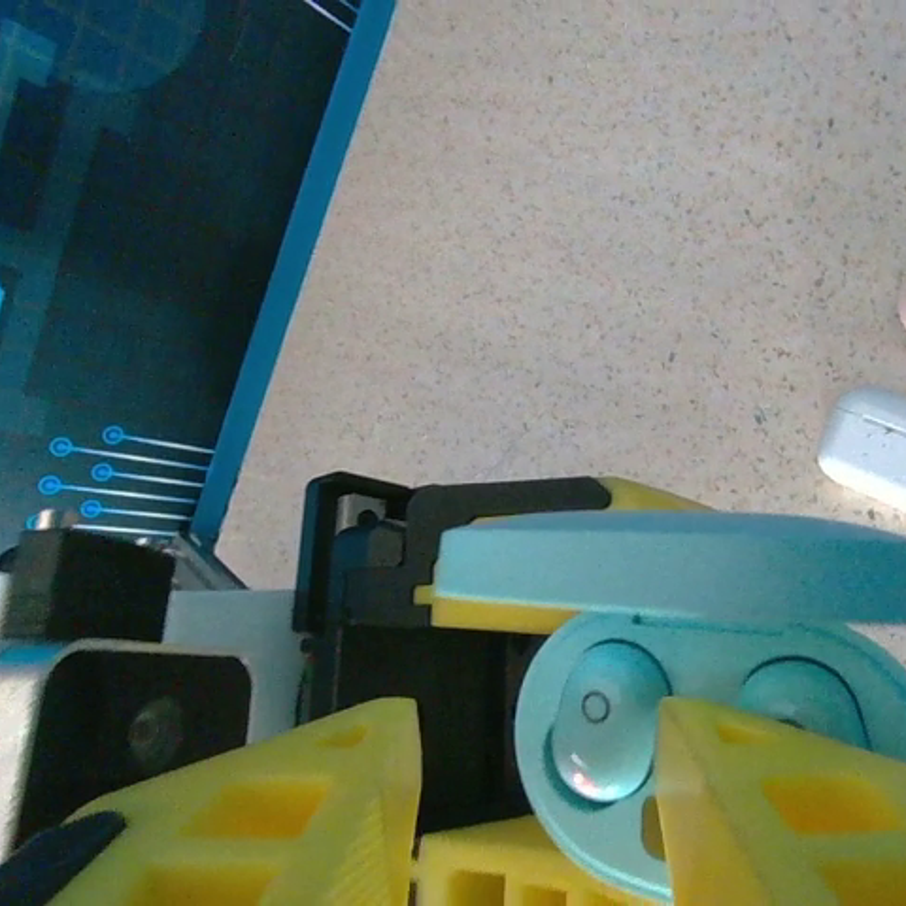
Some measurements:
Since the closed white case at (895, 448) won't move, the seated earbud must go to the right in the image to meet it.
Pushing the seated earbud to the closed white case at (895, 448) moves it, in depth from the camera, farther
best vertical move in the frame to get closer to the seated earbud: down
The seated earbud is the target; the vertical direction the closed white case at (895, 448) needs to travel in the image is down.
